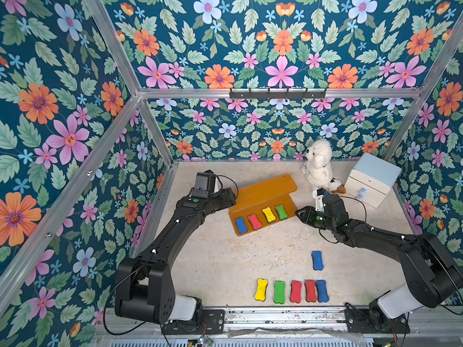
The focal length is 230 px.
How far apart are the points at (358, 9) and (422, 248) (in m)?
0.749
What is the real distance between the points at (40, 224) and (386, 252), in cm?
84.6
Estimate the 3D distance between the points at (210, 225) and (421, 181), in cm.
94.5
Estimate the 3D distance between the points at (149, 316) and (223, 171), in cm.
82.9
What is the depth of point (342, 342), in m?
0.721
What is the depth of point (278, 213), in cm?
99.9
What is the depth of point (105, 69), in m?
0.794
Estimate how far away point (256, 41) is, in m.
0.813
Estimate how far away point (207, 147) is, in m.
1.207
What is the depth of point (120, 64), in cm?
84.4
